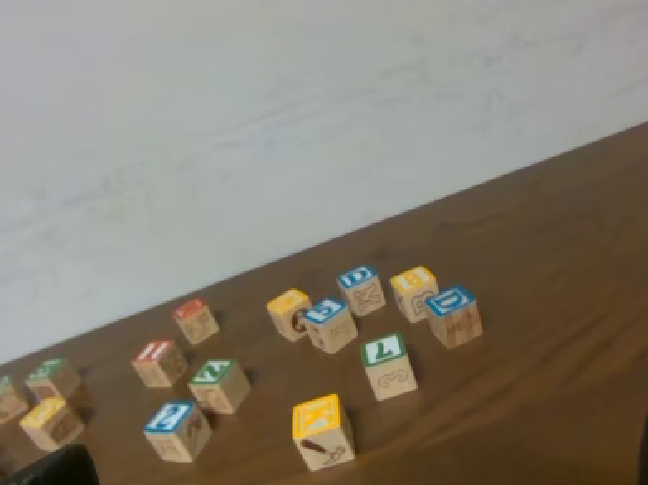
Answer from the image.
> How far should the jaws open to grab the blue-lettered wooden cube near (454,320) (metres)?
about 0.036 m
